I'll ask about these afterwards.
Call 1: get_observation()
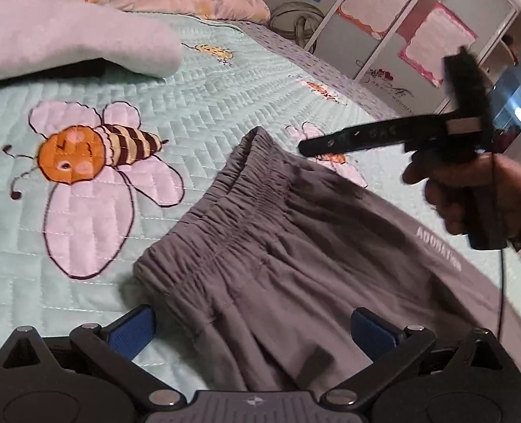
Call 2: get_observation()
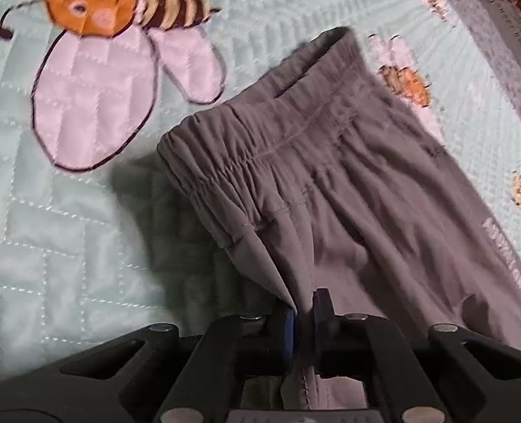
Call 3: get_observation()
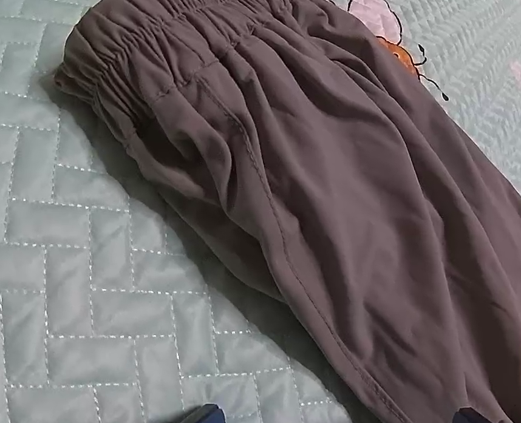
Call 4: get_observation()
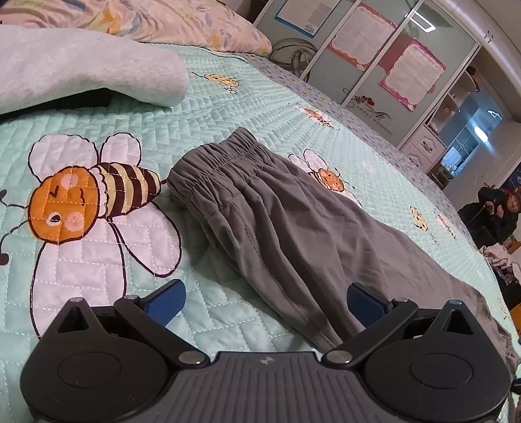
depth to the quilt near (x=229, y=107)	388 mm
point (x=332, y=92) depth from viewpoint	2142 mm
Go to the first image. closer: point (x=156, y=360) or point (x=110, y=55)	point (x=156, y=360)
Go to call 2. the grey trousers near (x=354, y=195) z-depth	230 mm
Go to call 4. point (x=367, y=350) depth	58 mm
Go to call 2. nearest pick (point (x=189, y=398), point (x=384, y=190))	point (x=189, y=398)
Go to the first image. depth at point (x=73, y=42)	220 mm
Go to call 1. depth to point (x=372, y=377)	64 mm
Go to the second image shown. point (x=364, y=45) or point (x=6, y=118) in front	point (x=6, y=118)
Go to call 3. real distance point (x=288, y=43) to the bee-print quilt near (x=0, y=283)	146 mm
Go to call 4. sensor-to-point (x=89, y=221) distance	131 mm
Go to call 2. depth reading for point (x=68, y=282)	133 mm
